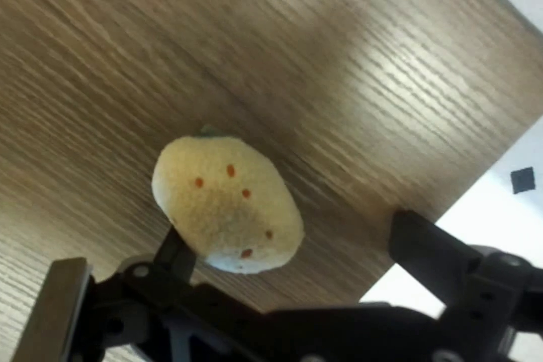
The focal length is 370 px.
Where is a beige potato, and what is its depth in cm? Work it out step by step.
Position in the image: (228, 201)
Opposite edges: (181, 236), (276, 169)
Size in pixels = √((276 − 181)² + (236 − 169)²) = 116 px
Physical size ≈ 4.2 cm
Depth = focal length × physical size / size in pixels = 370 × 4.2 / 116 = 13.4 cm
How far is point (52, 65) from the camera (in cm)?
13.5
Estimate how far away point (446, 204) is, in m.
0.155
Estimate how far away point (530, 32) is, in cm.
13.8
